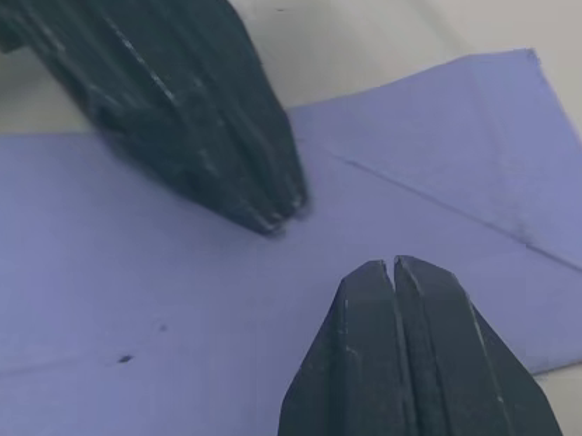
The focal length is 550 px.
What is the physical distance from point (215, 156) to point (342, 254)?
1.21 inches

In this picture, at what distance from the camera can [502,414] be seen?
5.8 cm

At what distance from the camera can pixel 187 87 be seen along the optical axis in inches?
3.75

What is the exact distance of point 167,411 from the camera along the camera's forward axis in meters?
0.089

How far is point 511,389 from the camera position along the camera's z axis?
62 millimetres

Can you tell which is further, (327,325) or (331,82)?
(331,82)

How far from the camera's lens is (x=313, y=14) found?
153 mm

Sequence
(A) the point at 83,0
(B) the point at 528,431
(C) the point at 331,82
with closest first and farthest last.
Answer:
(B) the point at 528,431 → (A) the point at 83,0 → (C) the point at 331,82

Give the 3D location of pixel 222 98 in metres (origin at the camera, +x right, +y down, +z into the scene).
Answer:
(-0.012, -0.021, 0.099)

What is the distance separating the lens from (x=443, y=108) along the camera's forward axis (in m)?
0.125

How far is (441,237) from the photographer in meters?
0.105

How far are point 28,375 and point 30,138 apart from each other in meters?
0.053

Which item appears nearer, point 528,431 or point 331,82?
point 528,431

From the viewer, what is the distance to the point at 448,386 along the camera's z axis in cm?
6.1

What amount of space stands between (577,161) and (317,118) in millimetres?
59

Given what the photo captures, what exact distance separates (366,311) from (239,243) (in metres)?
0.042

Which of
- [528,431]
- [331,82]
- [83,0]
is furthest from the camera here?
[331,82]

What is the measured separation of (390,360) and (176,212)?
6.1 cm

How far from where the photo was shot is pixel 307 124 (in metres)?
0.124

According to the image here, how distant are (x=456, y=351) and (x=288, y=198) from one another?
0.163ft

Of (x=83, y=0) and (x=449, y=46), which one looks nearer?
(x=83, y=0)

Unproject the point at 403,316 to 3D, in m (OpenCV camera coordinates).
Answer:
(0.015, 0.013, 0.073)

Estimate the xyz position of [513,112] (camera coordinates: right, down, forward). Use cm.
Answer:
(5.2, -2.5, 12.4)
